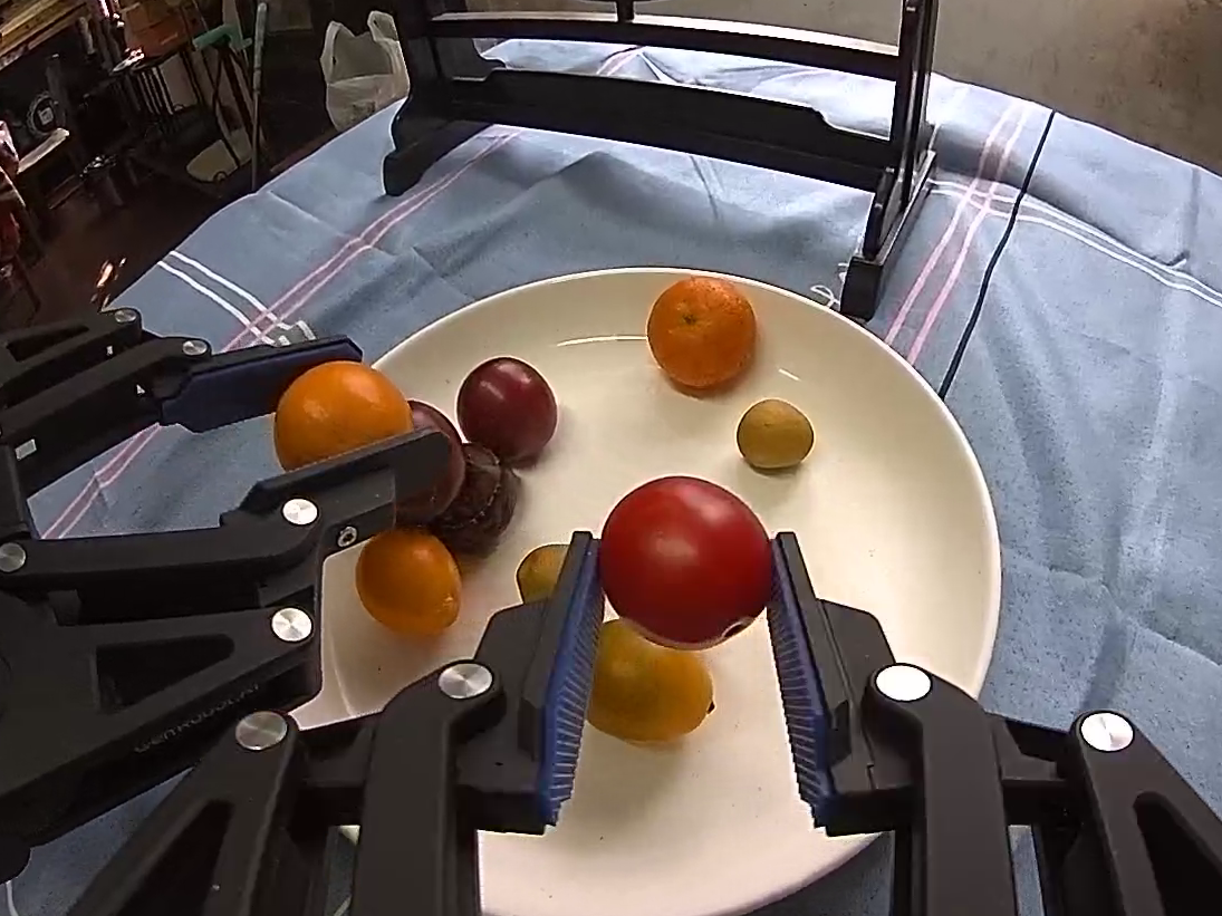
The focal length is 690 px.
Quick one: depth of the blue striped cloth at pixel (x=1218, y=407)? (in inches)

10.4 inches.

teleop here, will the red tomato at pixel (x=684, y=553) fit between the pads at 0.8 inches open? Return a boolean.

False

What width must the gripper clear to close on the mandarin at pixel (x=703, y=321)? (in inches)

1.7 inches.

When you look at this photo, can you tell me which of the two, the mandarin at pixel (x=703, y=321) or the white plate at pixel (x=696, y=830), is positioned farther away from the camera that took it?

The mandarin.

